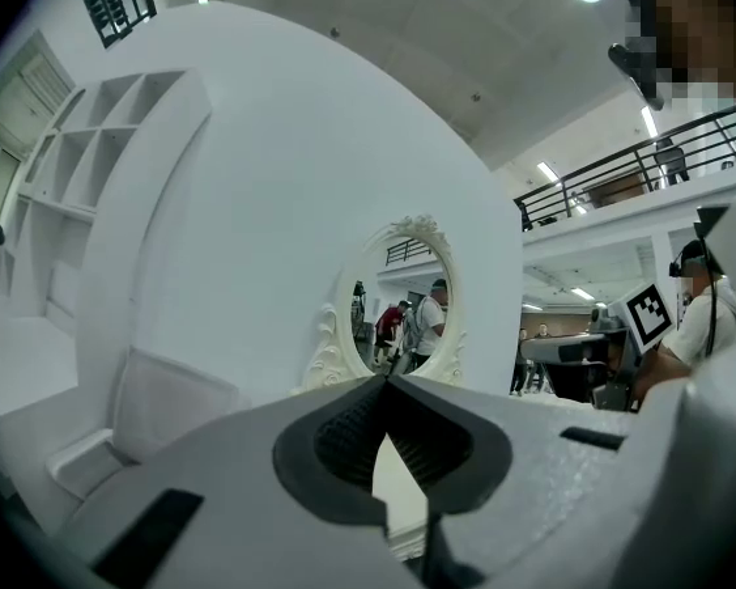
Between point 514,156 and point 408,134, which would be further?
point 514,156

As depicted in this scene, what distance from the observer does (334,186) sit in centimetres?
70.8

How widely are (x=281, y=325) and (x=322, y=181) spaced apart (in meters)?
0.56

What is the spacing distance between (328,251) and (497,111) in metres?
5.70

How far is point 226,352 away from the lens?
583 millimetres

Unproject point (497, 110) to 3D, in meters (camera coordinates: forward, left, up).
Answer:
(2.955, -3.024, 4.322)

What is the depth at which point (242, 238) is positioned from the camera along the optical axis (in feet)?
2.00

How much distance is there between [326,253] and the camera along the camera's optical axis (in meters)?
0.69

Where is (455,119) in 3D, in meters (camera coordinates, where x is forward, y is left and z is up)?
(3.676, -2.211, 4.475)

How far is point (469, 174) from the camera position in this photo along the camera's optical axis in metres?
0.95

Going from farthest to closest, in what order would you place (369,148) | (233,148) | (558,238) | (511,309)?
(558,238), (511,309), (369,148), (233,148)

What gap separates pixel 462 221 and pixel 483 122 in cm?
534.8

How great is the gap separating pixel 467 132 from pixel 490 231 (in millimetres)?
5351

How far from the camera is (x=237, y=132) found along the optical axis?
23.33 inches

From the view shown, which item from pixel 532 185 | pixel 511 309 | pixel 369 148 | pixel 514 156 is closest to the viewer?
pixel 369 148

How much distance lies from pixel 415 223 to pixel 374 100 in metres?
0.79

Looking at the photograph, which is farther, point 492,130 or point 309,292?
point 492,130

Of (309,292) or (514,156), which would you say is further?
(514,156)

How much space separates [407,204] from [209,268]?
2.658ft

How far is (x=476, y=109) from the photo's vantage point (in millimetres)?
3187

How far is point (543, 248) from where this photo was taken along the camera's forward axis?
8.226 feet

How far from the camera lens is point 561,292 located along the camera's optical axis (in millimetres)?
4262

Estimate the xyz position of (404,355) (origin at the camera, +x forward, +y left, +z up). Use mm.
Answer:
(787, -148, -252)
